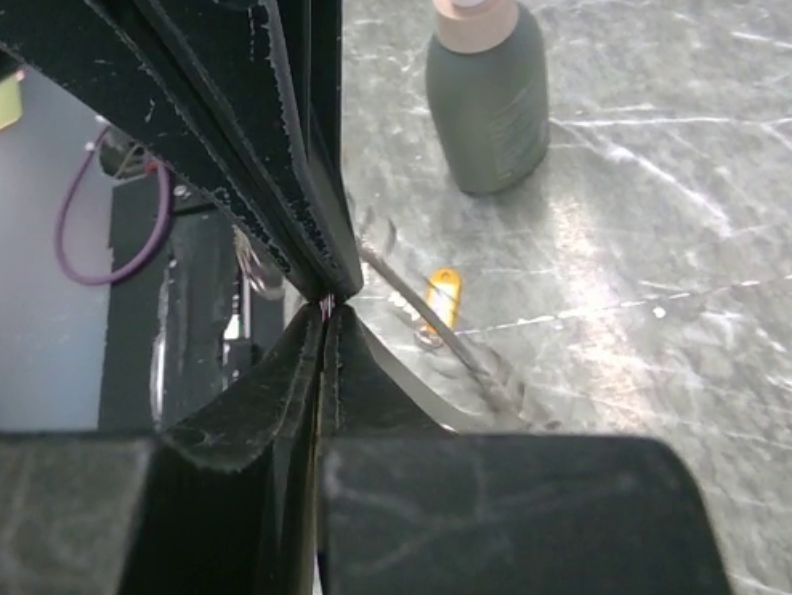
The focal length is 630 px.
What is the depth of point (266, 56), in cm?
9.8
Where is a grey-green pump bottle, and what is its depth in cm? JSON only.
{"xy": [488, 58], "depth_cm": 35.6}
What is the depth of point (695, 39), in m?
0.47
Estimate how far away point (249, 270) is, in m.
0.49
